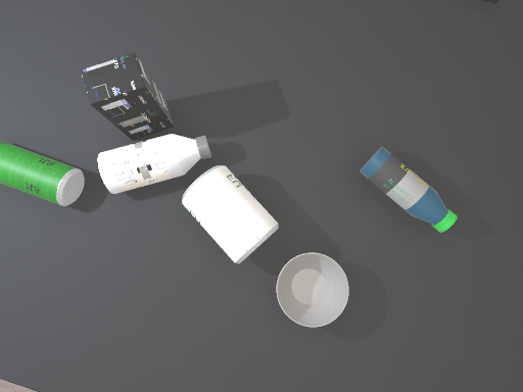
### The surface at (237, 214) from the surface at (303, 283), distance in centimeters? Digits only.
14

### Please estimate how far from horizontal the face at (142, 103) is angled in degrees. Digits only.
90

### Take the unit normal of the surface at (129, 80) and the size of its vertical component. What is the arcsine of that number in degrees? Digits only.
90

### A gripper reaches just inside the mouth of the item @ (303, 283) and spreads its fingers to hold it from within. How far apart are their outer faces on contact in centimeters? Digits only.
9

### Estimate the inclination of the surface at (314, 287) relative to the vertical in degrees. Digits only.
90

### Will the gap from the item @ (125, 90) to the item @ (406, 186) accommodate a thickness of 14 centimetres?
yes

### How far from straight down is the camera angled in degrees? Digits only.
9

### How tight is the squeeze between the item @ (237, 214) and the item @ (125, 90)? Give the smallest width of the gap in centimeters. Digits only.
10

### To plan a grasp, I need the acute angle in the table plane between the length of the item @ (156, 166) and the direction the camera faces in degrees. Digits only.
74

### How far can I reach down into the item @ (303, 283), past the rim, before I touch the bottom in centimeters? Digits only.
3

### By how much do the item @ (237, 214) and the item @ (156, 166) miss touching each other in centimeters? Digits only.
2

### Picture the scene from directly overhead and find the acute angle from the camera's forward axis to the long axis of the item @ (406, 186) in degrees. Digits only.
48

